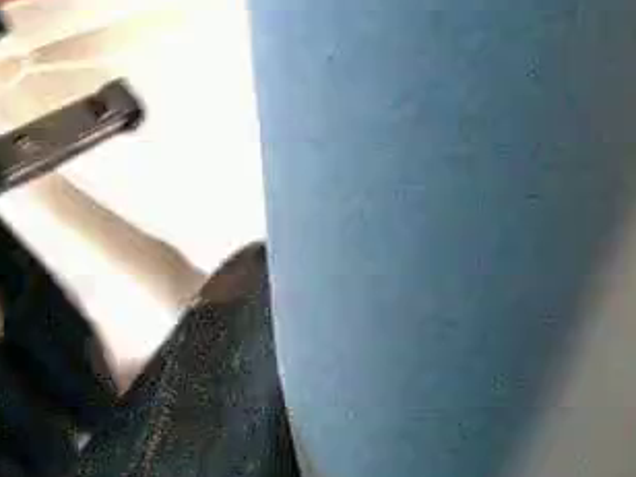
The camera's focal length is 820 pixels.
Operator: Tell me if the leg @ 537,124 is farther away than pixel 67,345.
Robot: no
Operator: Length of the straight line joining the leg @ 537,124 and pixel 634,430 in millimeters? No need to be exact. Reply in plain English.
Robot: That's roughly 30 mm.
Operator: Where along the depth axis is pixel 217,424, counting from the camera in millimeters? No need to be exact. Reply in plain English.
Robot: Approximately 69 mm.
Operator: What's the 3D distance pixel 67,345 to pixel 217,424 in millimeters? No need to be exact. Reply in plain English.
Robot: ~135 mm
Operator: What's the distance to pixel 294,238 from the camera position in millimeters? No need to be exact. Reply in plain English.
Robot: Approximately 62 mm.
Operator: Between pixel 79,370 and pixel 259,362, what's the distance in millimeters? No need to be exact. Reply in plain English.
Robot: The distance is about 129 mm.
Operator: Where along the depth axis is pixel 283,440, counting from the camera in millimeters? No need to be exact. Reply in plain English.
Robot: I'd estimate 72 mm.
